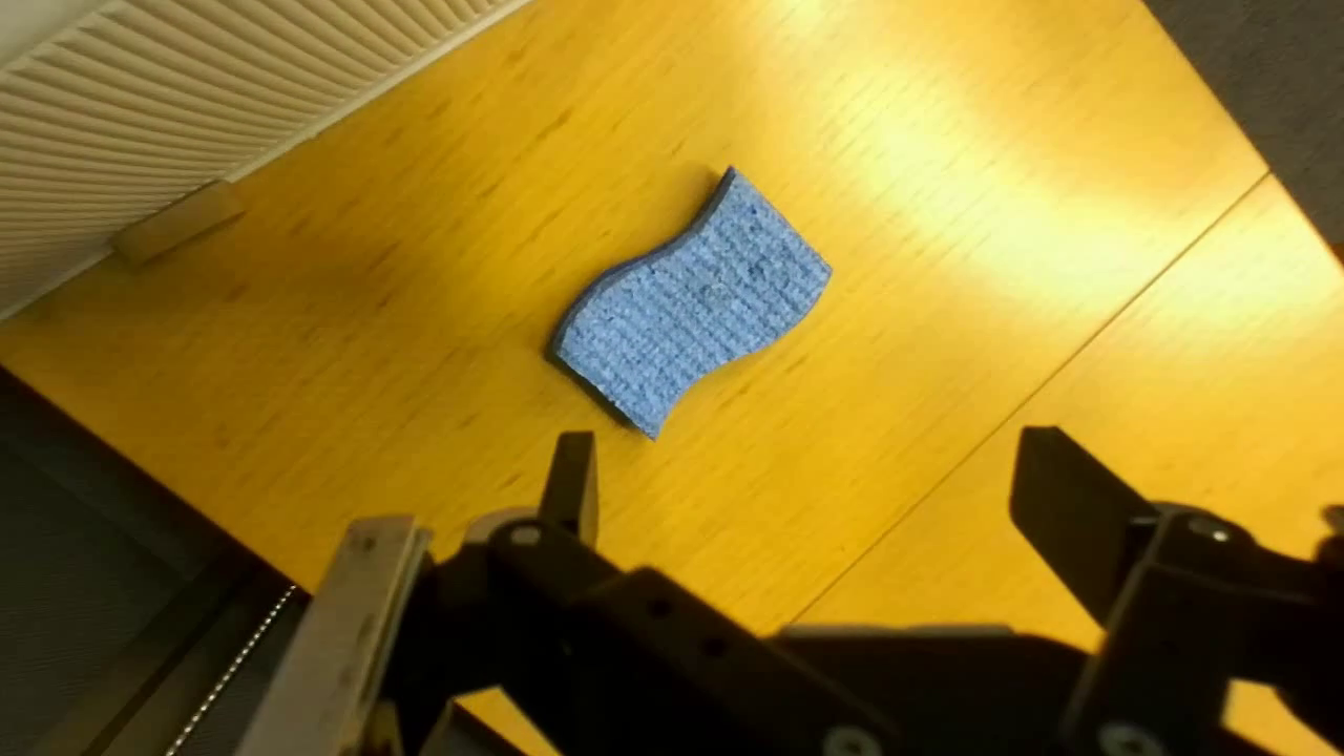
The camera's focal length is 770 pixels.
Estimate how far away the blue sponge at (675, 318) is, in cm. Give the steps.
Actual size ≈ 11.2 cm
Opposite edges: (592, 388), (788, 225)
Size in the image = sqrt((788 - 592)^2 + (388 - 225)^2) = 255 px
Depth = focal length * actual size / size in the image = 770 * 11.2 / 255 = 33.8 cm
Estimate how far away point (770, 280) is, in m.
0.34
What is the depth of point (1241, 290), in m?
0.38
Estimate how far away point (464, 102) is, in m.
0.33
